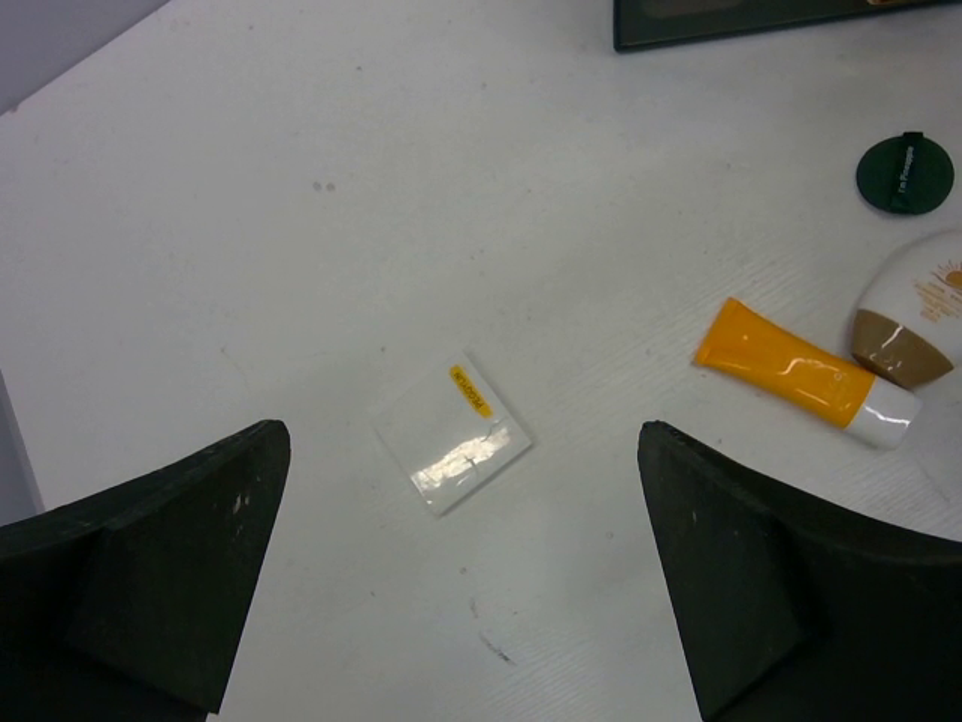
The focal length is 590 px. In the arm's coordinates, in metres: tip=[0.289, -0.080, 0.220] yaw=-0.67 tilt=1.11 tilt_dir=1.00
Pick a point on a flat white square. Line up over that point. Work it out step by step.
Flat white square: at (451, 452)
Going straight down, the gripper lands at: (548, 472)
Gap right in the image ≈ -0.058 m
Gap up in the image ≈ 0.013 m
Image right, in the arm's axes = (cos(yaw), sin(yaw)) = (cos(-0.67), sin(-0.67)) = (0.784, -0.621)
Image up, in the arm's axes = (-sin(yaw), cos(yaw)) = (0.621, 0.784)
Move = gap right × image right + gap up × image up = -0.058 × (0.784, -0.621) + 0.013 × (0.621, 0.784) = (-0.037, 0.046) m
New position = tip + move = (0.289, -0.080) + (-0.037, 0.046) = (0.252, -0.034) m
Distance to move = √((-0.037)² + 0.046²) = 0.059 m
Lined up already (within 0.02 m)? 0.059 ≥ 0.02, so no
